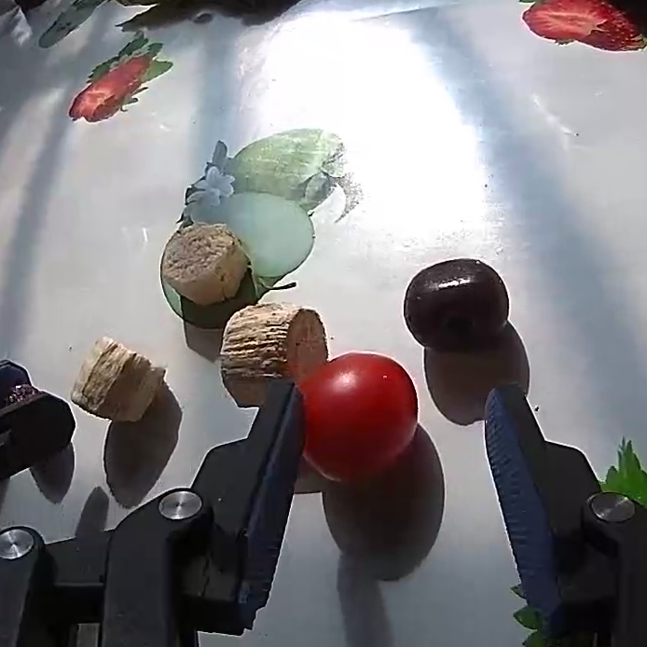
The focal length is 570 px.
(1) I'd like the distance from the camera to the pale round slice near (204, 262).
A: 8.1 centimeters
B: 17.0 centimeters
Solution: B
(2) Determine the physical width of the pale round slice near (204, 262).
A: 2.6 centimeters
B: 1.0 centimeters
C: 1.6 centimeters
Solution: A
